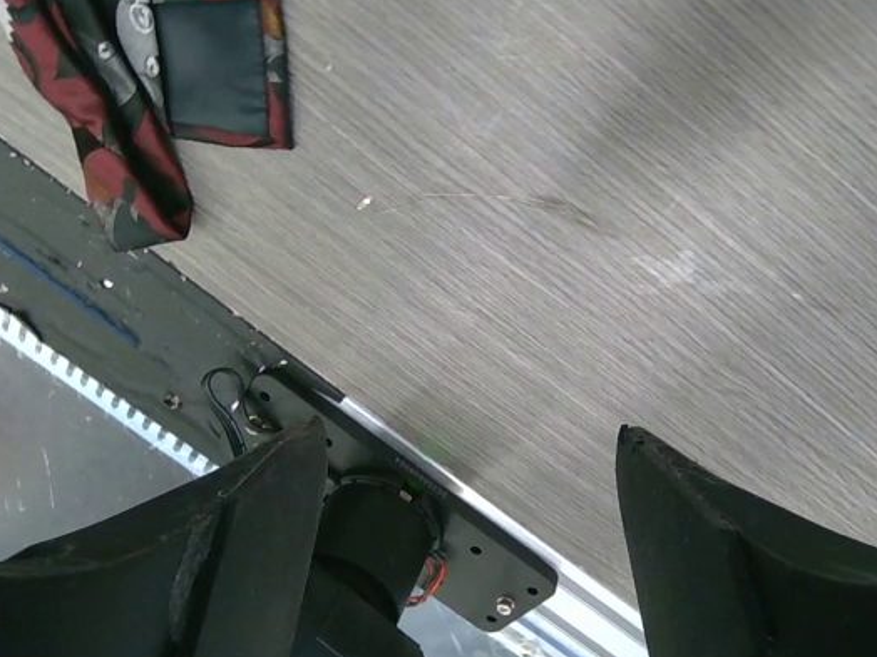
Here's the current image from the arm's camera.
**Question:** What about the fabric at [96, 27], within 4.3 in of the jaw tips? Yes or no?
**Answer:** No.

